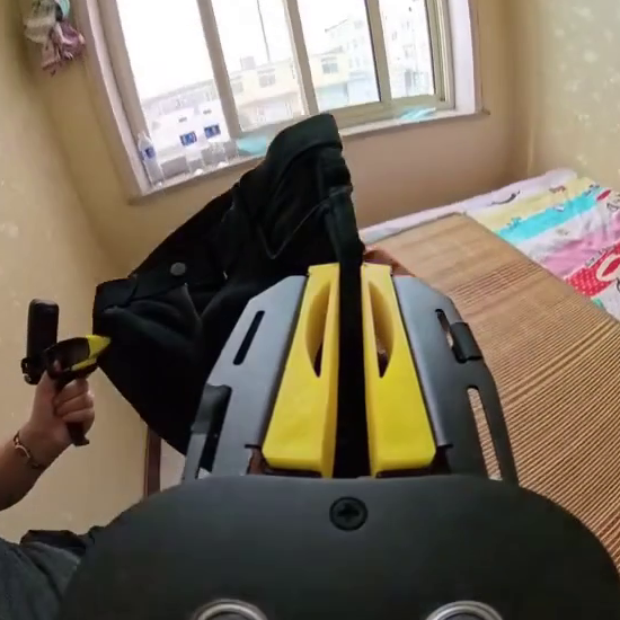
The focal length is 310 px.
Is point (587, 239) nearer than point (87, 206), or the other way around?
point (587, 239)

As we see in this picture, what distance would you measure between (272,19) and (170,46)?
617mm

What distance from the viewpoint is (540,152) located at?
1672 mm

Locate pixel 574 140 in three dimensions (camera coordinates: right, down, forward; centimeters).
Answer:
(166.7, -104.6, 135.6)

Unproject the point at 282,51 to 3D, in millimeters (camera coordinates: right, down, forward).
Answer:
(-212, -1517, 1487)

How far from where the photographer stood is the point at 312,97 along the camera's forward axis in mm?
1673

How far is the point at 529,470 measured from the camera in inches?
22.44

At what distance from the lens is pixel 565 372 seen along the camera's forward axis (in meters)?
0.696

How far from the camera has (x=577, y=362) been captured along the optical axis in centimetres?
70.7

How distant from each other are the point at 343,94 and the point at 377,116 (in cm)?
26.8

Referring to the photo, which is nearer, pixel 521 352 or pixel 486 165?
pixel 521 352

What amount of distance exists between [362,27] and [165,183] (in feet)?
5.156

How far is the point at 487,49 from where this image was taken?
4.727 ft

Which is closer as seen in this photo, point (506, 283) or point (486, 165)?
point (506, 283)

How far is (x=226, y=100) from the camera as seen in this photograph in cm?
156.7

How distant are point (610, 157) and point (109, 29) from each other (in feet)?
9.886

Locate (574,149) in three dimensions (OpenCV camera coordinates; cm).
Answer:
(167.6, -99.3, 138.3)

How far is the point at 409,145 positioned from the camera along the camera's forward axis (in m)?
1.748

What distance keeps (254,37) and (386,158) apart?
1.107 metres

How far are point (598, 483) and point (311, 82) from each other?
7.316 feet

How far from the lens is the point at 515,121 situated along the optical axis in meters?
1.743
